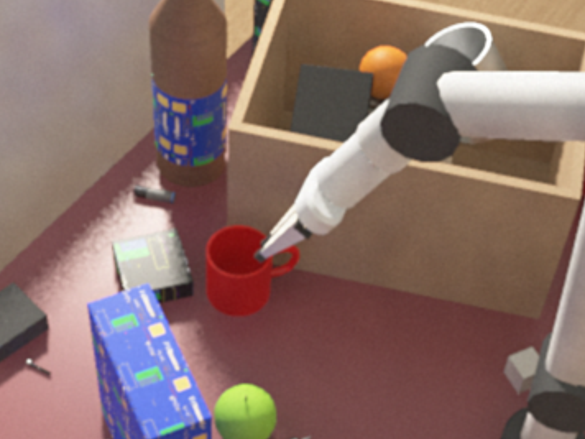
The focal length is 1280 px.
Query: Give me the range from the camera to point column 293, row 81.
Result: That's 1.65 meters.
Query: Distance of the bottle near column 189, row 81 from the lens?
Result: Roughly 1.47 meters.
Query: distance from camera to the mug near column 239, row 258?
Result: That's 1.52 meters.
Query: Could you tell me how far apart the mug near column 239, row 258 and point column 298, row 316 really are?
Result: 0.10 meters
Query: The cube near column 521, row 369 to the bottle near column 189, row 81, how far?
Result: My estimate is 0.50 meters.
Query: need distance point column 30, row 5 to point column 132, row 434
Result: Around 0.57 meters.
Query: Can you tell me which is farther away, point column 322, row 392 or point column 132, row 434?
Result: I think point column 322, row 392.
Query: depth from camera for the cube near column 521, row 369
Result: Around 1.42 meters.
